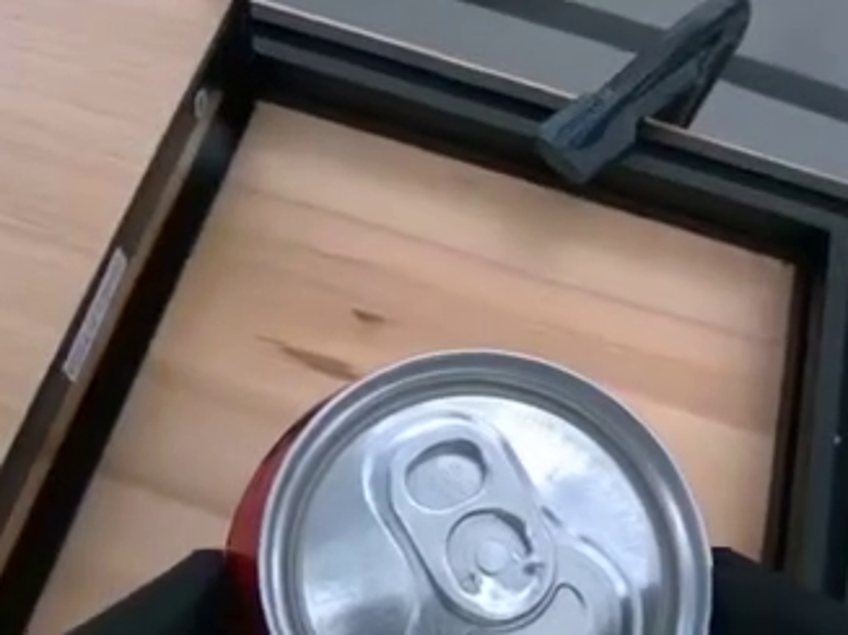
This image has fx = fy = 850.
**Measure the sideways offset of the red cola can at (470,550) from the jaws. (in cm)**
It comes to 0.2 cm to the left.

